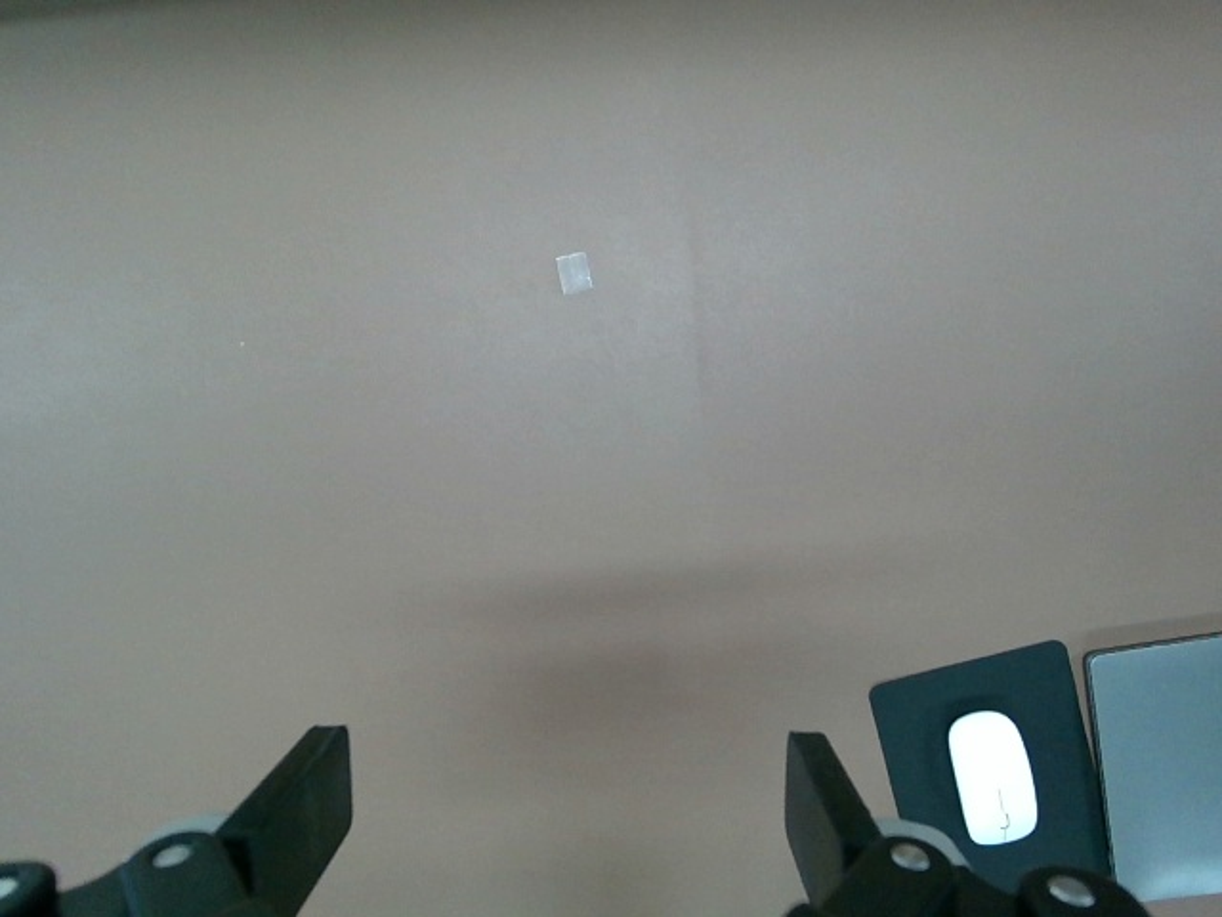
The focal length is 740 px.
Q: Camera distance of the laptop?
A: 59.2 centimetres
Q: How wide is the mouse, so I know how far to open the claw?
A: 5.8 centimetres
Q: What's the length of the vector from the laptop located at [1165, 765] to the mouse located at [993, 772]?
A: 14.2 centimetres
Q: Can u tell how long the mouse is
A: 11.1 centimetres
